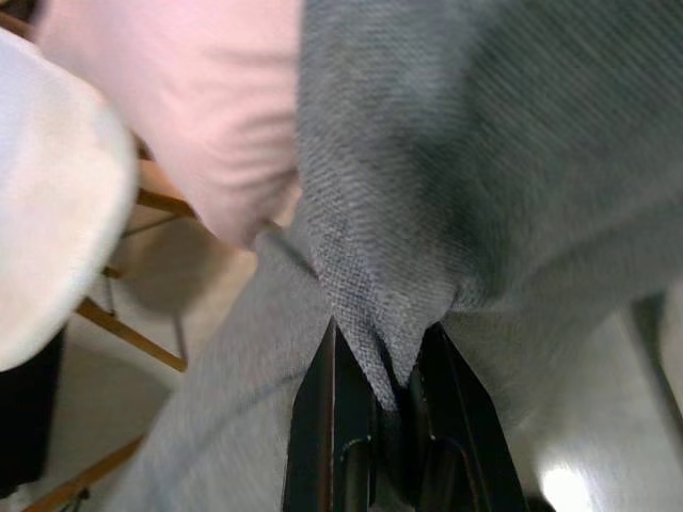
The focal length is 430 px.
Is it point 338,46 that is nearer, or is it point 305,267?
point 338,46

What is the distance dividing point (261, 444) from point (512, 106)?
8.4cm

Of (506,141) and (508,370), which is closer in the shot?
(506,141)

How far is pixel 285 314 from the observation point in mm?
123

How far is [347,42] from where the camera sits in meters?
0.061

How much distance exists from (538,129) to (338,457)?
0.183ft

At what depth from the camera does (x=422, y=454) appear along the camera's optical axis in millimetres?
70

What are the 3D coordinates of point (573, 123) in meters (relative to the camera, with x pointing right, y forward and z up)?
(0.033, 0.063, 0.018)

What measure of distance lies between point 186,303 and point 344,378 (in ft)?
2.928

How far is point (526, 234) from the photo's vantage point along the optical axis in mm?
74

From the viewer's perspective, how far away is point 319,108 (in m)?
0.063

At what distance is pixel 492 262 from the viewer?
0.073m

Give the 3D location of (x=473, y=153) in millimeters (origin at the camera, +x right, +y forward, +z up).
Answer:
(19, 63, 14)

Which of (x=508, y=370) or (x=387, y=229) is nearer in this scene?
(x=387, y=229)

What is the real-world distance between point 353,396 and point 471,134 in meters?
0.044

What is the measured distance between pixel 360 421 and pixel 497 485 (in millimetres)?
22

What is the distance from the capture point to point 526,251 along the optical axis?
0.076 m

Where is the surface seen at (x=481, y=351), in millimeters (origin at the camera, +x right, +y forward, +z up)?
(33, 103, -24)

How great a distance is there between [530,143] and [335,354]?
0.153 feet

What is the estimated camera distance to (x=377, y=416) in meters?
0.070

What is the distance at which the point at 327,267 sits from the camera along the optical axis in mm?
68
